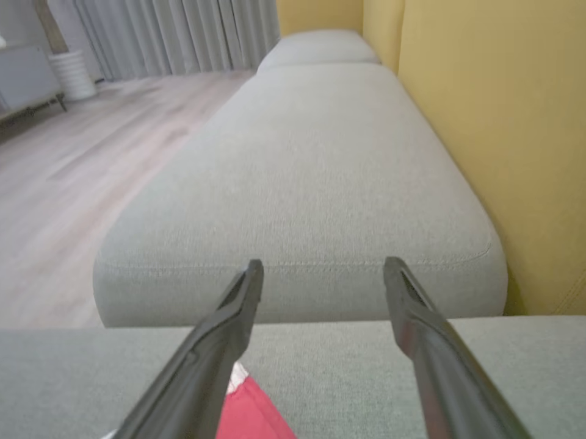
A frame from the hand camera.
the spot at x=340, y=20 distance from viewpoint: 2108 millimeters
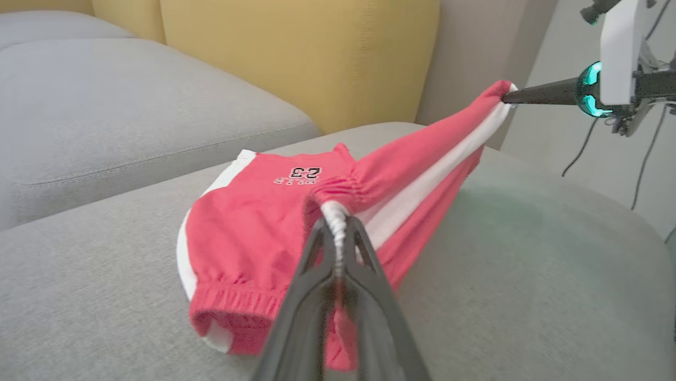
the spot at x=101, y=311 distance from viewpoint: 193 millimeters
